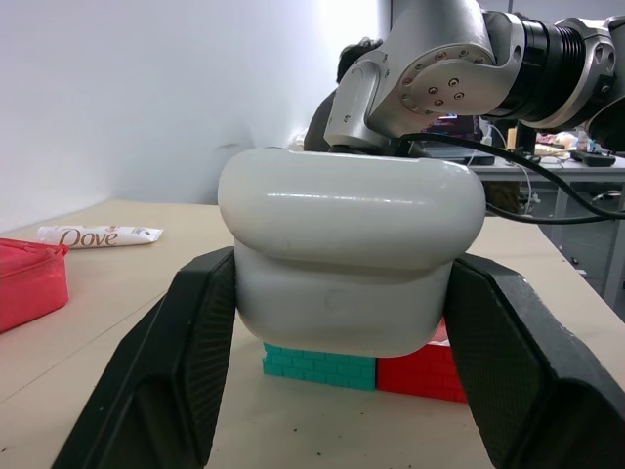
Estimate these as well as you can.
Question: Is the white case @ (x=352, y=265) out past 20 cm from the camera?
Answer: Nope.

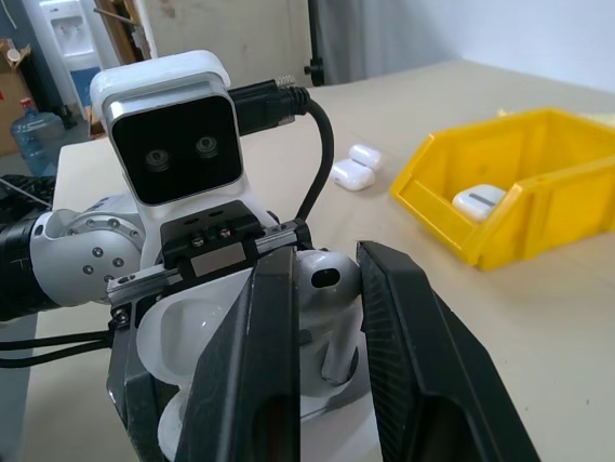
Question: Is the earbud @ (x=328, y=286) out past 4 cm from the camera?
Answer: Yep.

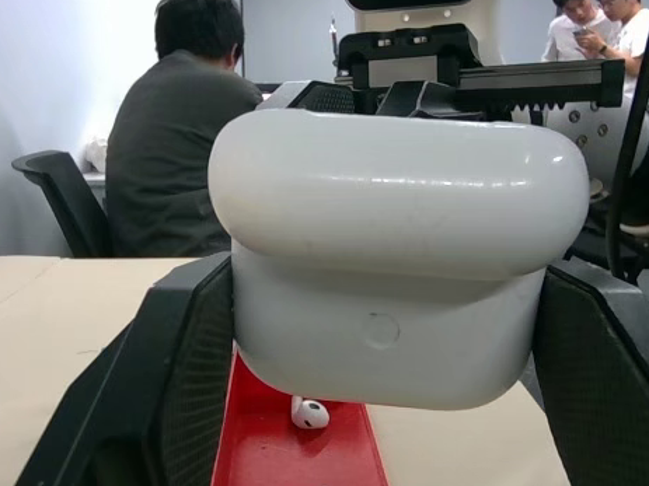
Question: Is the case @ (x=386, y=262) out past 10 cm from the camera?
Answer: Nope.

